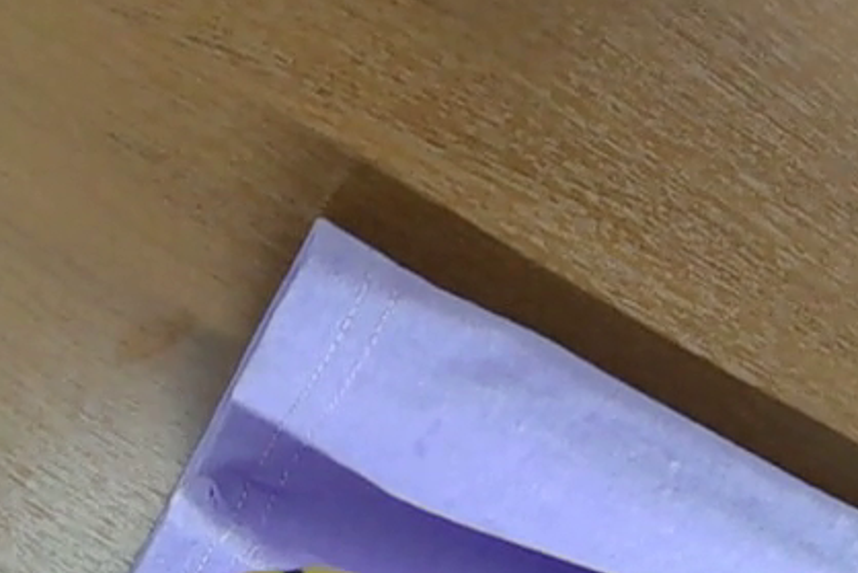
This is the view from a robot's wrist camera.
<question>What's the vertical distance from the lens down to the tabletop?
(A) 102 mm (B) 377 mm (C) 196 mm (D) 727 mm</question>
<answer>(C) 196 mm</answer>
